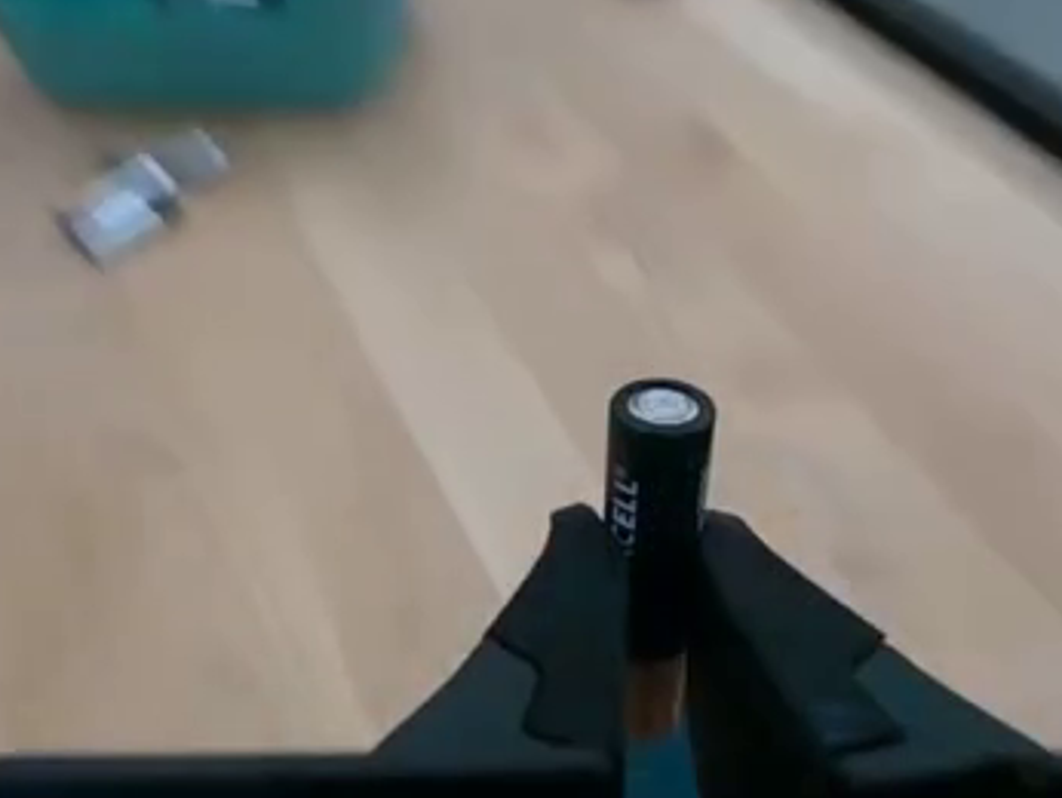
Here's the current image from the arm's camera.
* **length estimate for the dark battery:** 2.7 cm.
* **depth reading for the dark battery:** 9.8 cm.
